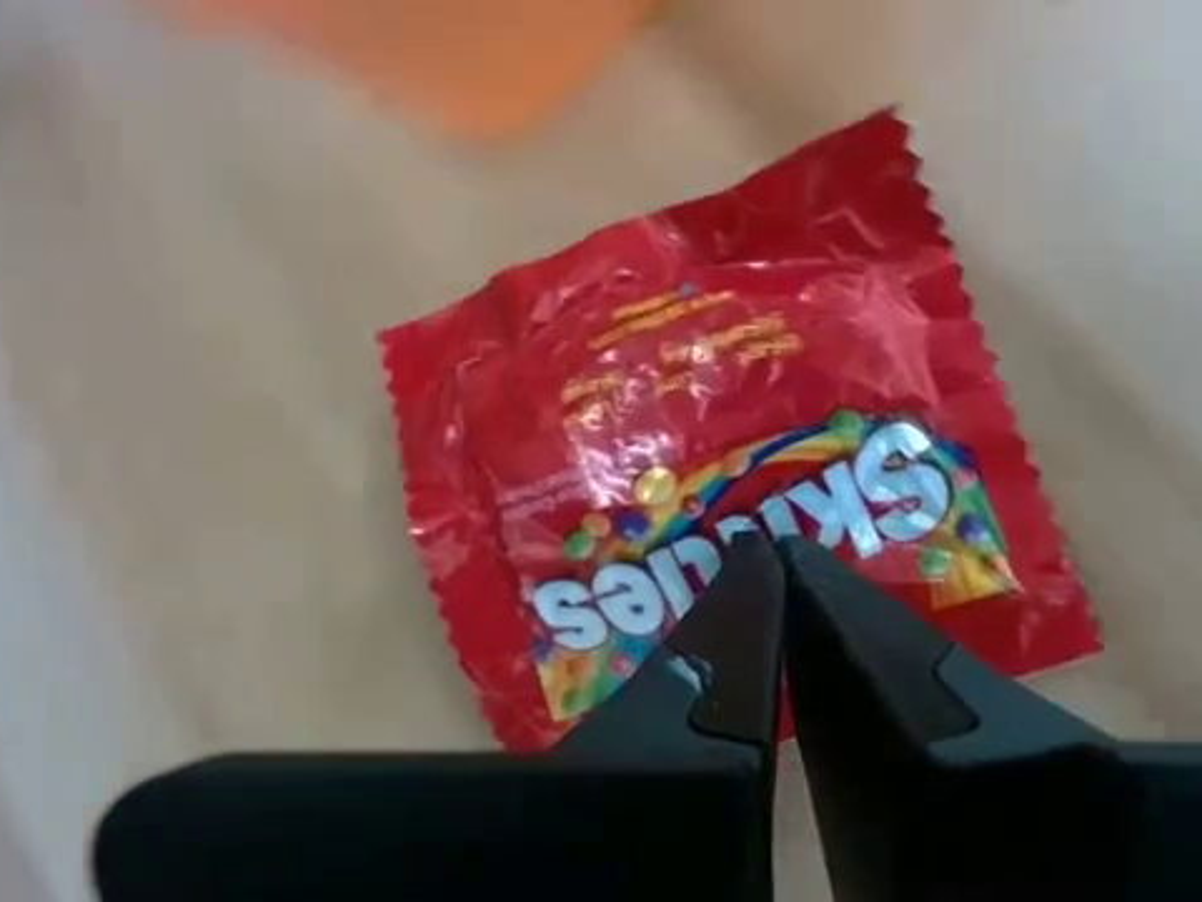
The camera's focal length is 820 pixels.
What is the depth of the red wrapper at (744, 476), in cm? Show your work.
Real size ≈ 8.2 cm
Opposite edges: (437, 595), (995, 379)
Apparent size = √((995 - 437)² + (595 - 379)²) = 598 px
Depth = focal length · real size / apparent size = 820 · 8.2 / 598 = 11.2 cm
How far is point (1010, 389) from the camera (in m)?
0.102
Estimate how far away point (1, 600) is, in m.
0.147
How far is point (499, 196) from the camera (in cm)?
12.5
